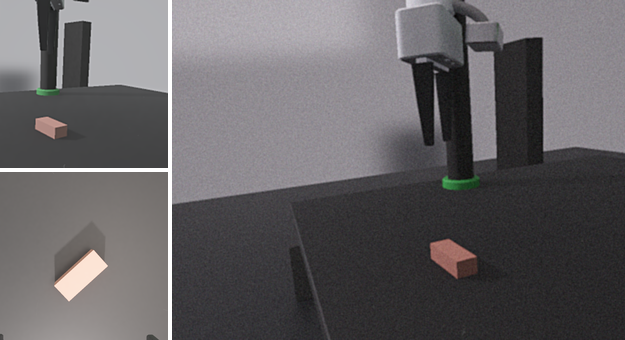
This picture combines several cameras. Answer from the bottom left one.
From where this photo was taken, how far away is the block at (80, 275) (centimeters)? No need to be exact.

26

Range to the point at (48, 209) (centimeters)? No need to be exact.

27

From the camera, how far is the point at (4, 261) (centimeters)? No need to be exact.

26

